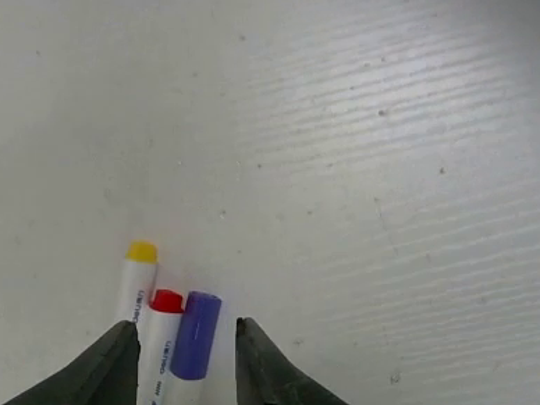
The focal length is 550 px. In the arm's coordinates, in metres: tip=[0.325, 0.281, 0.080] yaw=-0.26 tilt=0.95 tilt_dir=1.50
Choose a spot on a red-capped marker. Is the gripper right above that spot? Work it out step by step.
Red-capped marker: pixel (157, 331)
Where the gripper would land: (230, 319)
Gap right in the picture ≈ -0.027 m
Gap up in the picture ≈ -0.005 m
Picture right, in the arm's axes = (cos(yaw), sin(yaw)) = (cos(-0.26), sin(-0.26)) = (0.966, -0.257)
Picture up, in the arm's axes = (-sin(yaw), cos(yaw)) = (0.257, 0.966)
Move = gap right × picture right + gap up × picture up = -0.027 × (0.966, -0.257) + (-0.005) × (0.257, 0.966) = (-0.027, 0.002) m
Target = tip + move = (0.325, 0.281) + (-0.027, 0.002) = (0.298, 0.283) m
Length of the move = √((-0.027)² + 0.002²) = 0.027 m
Lined up (within 0.02 m)? 0.027 ≥ 0.02, so no
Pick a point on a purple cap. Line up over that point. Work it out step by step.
Purple cap: pixel (201, 308)
Where the gripper would land: (230, 319)
Gap right in the picture ≈ -0.010 m
Gap up in the picture ≈ 0.003 m
Picture right, in the arm's axes = (cos(yaw), sin(yaw)) = (cos(-0.26), sin(-0.26)) = (0.966, -0.257)
Picture up, in the arm's axes = (-sin(yaw), cos(yaw)) = (0.257, 0.966)
Move = gap right × picture right + gap up × picture up = -0.010 × (0.966, -0.257) + 0.003 × (0.257, 0.966) = (-0.009, 0.005) m
Target = tip + move = (0.325, 0.281) + (-0.009, 0.005) = (0.316, 0.286) m
Length of the move = √((-0.009)² + 0.005²) = 0.010 m
Lined up before the move (within 0.02 m)? 0.010 < 0.02, so yes
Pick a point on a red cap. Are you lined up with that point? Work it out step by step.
Red cap: pixel (167, 301)
Where the gripper would land: (230, 319)
Gap right in the picture ≈ -0.022 m
Gap up in the picture ≈ 0.006 m
Picture right, in the arm's axes = (cos(yaw), sin(yaw)) = (cos(-0.26), sin(-0.26)) = (0.966, -0.257)
Picture up, in the arm's axes = (-sin(yaw), cos(yaw)) = (0.257, 0.966)
Move = gap right × picture right + gap up × picture up = -0.022 × (0.966, -0.257) + 0.006 × (0.257, 0.966) = (-0.020, 0.011) m
Target = tip + move = (0.325, 0.281) + (-0.020, 0.011) = (0.305, 0.292) m
Length of the move = √((-0.020)² + 0.011²) = 0.023 m
Lined up (within 0.02 m)? 0.023 ≥ 0.02, so no
